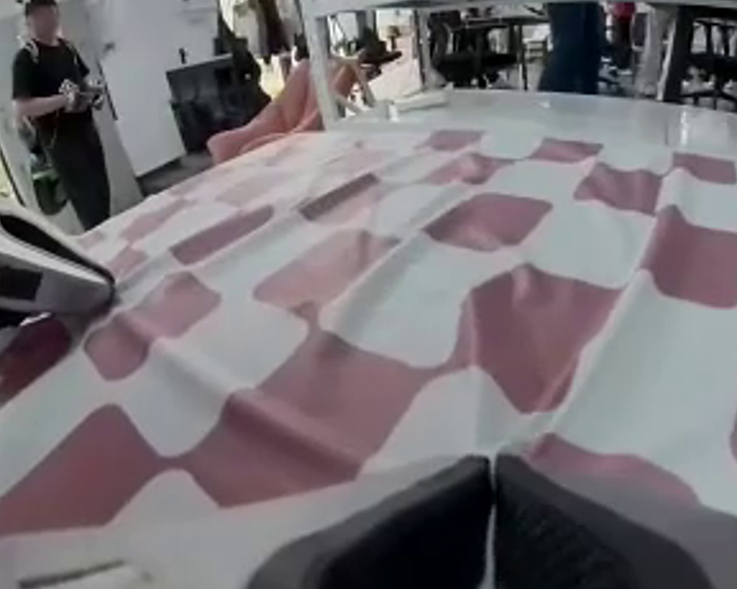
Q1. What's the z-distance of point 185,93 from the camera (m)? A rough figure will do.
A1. Its depth is about 3.81m.

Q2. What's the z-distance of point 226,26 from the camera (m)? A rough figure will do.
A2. Its depth is about 3.80m.

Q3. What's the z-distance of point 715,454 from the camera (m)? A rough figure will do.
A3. Its depth is about 0.13m.

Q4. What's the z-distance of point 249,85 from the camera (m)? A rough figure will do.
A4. Its depth is about 4.01m.

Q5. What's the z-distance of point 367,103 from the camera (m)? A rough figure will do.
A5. Its depth is about 1.48m.

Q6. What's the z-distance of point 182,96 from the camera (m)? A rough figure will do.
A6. Its depth is about 3.81m.

